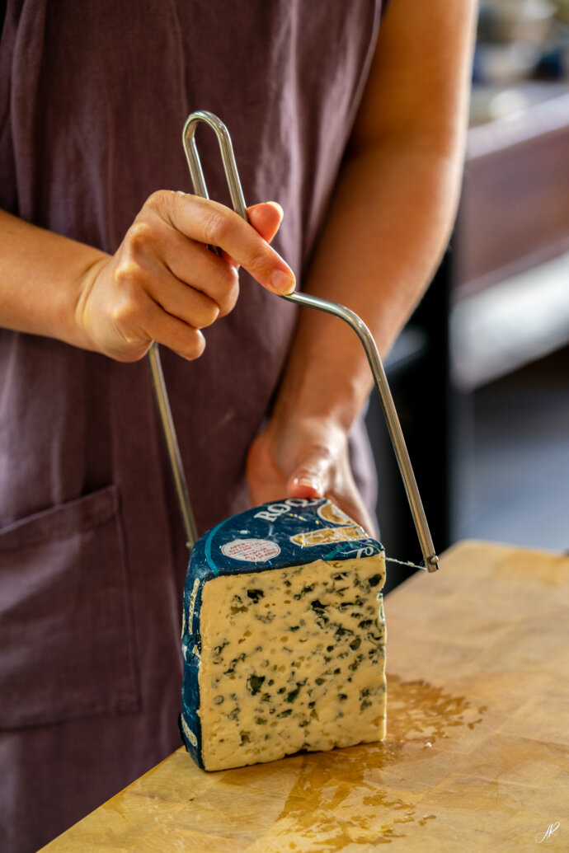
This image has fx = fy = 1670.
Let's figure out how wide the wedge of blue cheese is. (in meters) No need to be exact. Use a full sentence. The wedge of blue cheese is roughly 0.09m across.
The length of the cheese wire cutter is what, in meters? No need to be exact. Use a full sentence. The actual length of the cheese wire cutter is close to 0.22m.
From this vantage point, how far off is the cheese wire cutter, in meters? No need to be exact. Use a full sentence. The estimated depth of the cheese wire cutter from the camera is 0.71m.
